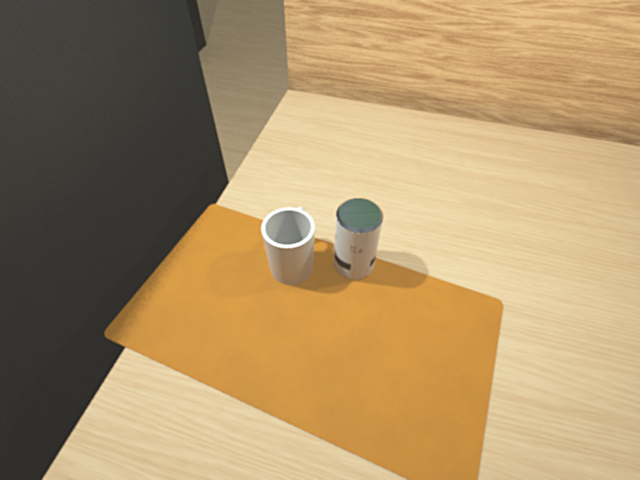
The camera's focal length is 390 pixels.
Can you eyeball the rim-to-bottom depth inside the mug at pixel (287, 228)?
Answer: about 3.6 inches
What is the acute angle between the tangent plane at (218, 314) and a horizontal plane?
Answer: about 0°
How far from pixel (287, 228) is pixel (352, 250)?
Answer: about 4.4 inches
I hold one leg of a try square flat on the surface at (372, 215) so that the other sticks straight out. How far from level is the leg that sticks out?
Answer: about 90°
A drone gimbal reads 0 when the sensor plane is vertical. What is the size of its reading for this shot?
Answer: about 51°
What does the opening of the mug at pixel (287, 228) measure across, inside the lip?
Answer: about 2.6 inches
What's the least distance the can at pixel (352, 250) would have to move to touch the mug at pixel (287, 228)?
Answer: about 1.2 inches
